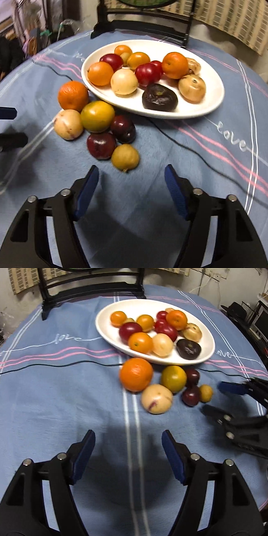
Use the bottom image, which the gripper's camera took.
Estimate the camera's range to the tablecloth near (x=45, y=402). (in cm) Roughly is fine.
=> Estimated at 16 cm.
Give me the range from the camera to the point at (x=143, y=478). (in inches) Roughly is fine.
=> The point at (x=143, y=478) sits about 5 in away.
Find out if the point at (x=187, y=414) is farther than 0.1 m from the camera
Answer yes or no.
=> Yes
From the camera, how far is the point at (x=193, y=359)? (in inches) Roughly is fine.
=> About 8 in from the camera.
